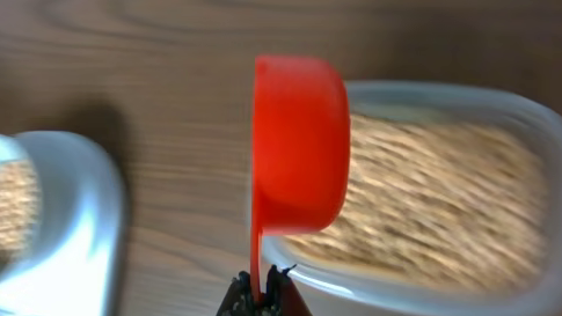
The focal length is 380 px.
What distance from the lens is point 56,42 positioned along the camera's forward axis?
371 millimetres

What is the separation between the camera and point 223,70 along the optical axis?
0.322m

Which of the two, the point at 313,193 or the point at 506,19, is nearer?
the point at 313,193

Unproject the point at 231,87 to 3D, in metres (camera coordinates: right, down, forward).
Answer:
(-0.043, -0.059, 0.317)

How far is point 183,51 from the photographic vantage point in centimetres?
33.4

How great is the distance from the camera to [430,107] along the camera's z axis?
0.705 ft

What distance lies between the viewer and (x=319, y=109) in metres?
0.102

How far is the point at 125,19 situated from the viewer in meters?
0.355

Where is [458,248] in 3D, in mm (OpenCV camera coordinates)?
(97, 50, 212)

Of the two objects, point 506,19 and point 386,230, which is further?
point 506,19

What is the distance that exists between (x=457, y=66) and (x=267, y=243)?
18.7 centimetres

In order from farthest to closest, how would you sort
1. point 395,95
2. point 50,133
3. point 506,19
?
1. point 50,133
2. point 506,19
3. point 395,95

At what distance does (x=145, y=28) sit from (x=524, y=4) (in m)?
0.304

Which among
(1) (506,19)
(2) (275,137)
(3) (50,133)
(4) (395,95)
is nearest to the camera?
(2) (275,137)

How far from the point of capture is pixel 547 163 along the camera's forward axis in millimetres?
204

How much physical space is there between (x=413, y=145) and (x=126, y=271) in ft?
0.815

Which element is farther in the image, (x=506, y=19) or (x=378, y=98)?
(x=506, y=19)

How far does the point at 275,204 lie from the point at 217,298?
0.221 meters

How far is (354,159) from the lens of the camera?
231 millimetres

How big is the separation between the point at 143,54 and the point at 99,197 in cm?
13.9

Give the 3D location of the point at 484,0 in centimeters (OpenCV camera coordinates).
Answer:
(14.5, -11.2, 28.3)

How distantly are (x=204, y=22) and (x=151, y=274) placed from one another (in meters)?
0.224

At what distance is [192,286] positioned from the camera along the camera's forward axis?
29.5 cm
